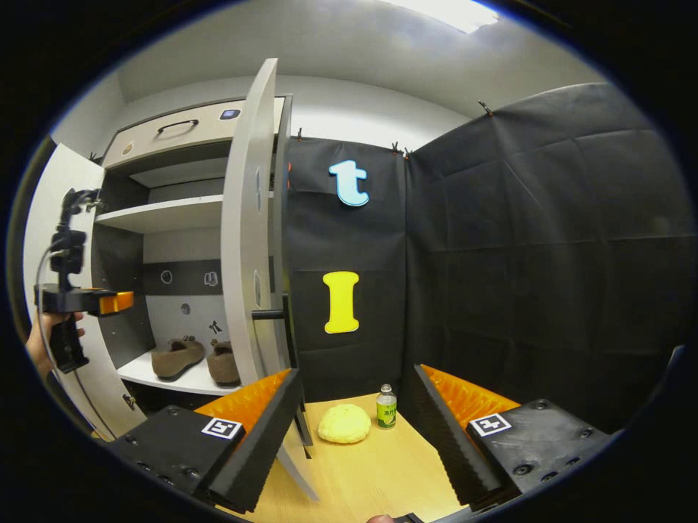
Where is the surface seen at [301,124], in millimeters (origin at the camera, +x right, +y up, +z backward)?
(-283, 912, -1131)

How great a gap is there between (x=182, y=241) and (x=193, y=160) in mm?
321

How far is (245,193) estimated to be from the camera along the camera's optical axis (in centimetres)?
17.9

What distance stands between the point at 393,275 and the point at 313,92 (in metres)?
1.513

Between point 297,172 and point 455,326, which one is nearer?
point 455,326

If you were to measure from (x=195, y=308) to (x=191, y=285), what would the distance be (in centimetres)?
8.6

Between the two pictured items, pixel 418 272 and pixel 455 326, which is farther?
pixel 418 272

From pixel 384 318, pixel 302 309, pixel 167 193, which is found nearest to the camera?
pixel 167 193

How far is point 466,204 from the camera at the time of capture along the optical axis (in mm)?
864

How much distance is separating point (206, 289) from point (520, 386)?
113.2 cm

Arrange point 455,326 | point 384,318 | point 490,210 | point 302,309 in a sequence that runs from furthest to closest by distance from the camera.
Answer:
point 384,318
point 302,309
point 455,326
point 490,210

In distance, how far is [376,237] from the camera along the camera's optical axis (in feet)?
3.925

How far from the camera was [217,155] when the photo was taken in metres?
0.456

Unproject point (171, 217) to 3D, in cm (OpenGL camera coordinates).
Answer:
(-44.8, 12.9, -45.6)

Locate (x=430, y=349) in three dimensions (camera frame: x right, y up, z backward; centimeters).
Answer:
(40.1, -49.2, -102.3)

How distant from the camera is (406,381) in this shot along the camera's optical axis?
1.156 meters

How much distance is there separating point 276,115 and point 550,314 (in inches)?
38.34

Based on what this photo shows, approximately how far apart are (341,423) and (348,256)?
0.827 m

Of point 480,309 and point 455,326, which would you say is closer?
point 480,309

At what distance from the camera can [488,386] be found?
2.193ft

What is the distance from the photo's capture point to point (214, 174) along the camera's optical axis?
0.581 meters

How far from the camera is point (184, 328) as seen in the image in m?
0.605

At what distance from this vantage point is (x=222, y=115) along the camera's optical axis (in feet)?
1.269
